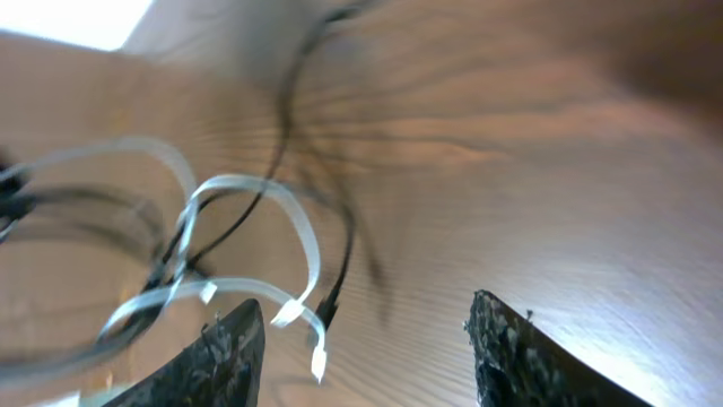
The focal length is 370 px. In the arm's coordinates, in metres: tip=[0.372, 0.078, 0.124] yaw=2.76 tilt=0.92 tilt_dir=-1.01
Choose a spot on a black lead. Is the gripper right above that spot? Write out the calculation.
Black lead: at (343, 262)
Going straight down, the gripper lands at: (547, 282)
Error right in the picture ≈ -0.155 m
Error up in the picture ≈ -0.002 m
Picture right, in the arm's axes = (cos(yaw), sin(yaw)) = (cos(2.76), sin(2.76)) = (-0.928, 0.372)
Picture up, in the arm's axes = (-sin(yaw), cos(yaw)) = (-0.372, -0.928)
Move = error right × picture right + error up × picture up = -0.155 × (-0.928, 0.372) + (-0.002) × (-0.372, -0.928) = (0.145, -0.056) m
Target = tip + move = (0.372, 0.078) + (0.145, -0.056) = (0.517, 0.022) m
Distance to move = √(0.145² + (-0.056)²) = 0.155 m
Lined up (within 0.02 m)? 0.155 ≥ 0.02, so no
